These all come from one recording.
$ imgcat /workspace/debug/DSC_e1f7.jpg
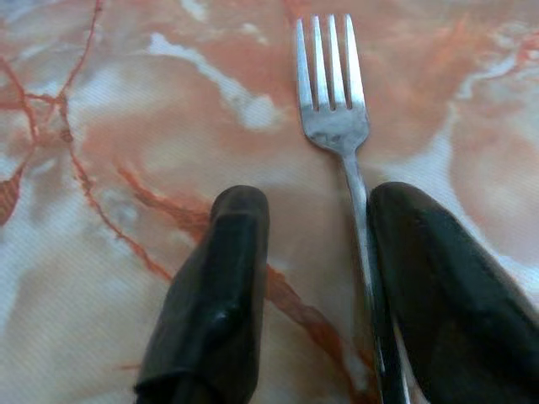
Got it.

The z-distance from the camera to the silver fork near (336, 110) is 0.12 m.
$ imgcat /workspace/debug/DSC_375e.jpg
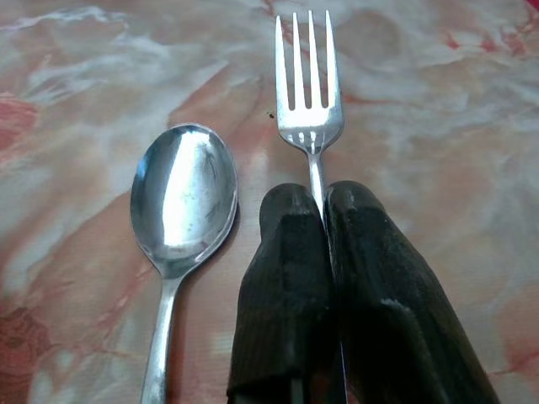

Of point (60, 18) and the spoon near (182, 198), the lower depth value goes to the spoon near (182, 198).
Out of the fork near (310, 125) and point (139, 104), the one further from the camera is point (139, 104).
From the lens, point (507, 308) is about 0.12 m away.
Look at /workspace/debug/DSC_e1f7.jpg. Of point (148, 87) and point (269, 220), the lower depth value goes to point (269, 220).
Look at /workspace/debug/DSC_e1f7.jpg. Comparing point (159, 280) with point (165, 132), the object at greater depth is point (165, 132).
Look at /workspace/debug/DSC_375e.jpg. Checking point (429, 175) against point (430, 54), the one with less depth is point (429, 175).
